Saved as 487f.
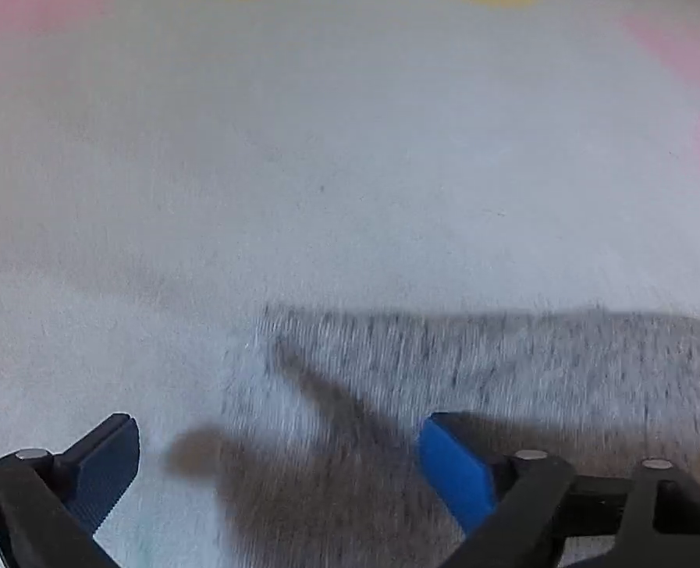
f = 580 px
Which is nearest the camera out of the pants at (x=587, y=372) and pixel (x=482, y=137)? pants at (x=587, y=372)
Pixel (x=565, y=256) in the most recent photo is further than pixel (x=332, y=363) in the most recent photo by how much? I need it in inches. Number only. 2.2
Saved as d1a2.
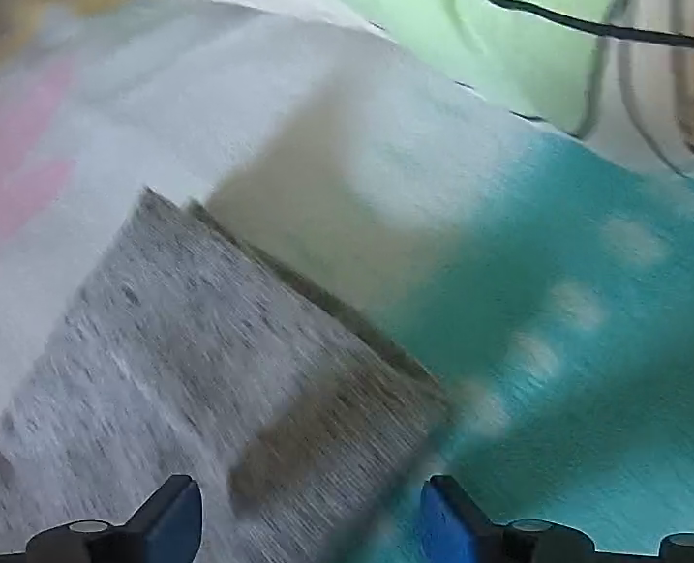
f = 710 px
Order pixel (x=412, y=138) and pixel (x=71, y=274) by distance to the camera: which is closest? pixel (x=412, y=138)
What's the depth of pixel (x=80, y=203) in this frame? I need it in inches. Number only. 12.3
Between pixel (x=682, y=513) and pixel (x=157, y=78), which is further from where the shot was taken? pixel (x=157, y=78)
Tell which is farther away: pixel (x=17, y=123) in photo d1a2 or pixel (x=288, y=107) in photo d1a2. pixel (x=17, y=123) in photo d1a2
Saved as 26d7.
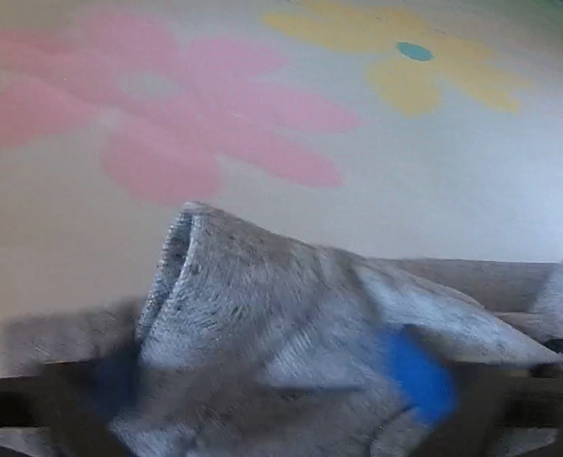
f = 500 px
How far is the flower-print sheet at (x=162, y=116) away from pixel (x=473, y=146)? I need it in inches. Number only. 10.3
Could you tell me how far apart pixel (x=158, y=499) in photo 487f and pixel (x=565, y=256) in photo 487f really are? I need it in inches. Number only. 6.6
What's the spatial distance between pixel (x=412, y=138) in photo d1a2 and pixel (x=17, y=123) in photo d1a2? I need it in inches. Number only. 11.5
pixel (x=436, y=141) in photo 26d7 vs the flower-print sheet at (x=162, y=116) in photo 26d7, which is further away pixel (x=436, y=141) in photo 26d7
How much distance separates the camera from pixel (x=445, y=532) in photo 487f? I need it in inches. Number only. 5.7
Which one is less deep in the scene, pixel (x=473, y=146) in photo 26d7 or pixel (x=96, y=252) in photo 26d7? pixel (x=96, y=252) in photo 26d7
